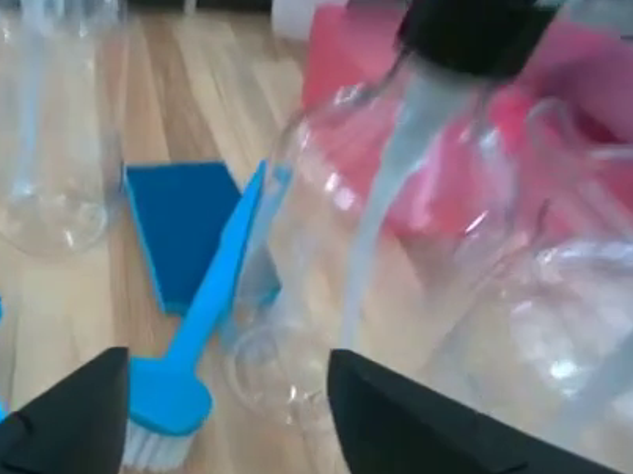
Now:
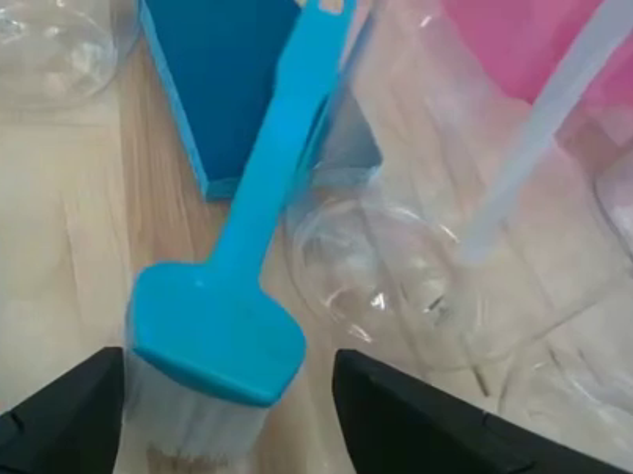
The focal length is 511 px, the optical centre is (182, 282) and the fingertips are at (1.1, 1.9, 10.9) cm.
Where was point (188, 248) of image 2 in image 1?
[151, 349]
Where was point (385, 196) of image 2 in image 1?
[286, 318]
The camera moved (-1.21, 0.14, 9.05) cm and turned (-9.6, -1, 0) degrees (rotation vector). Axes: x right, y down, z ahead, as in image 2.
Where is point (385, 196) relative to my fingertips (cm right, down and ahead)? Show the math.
Match in image 1: (286, 318)
Lens distortion: small
With the camera's turn undone = (286, 318) rotated by (9.6, 1, 0) degrees = (296, 232)
Disparity in x = 296 - 385 = -89 px
Pixels from centre = 296 - 182 = 114 px
Depth = (focal length * move right - pixels from centre * move ahead) / disparity = (511 * (-1.21) - 114 * 9.05) / (-89) = (-618.31 - 1031.7) / (-89) = -1650.01 / (-89) = 18.5 cm
Right of the camera = (x - centre x) * depth / focal length = (385 - 182) * 18.5 / 511 = 7.3 cm
Down from the camera = (y - centre y) * depth / focal length = (196 - 282) * 18.5 / 511 = -3.1 cm
Offset = (right, down, depth) - fingertips = (7.3, -3.1, 18.5) - (1.1, 1.9, 10.9) = (6.2, -5.0, 7.6) cm
Between the fingers? no
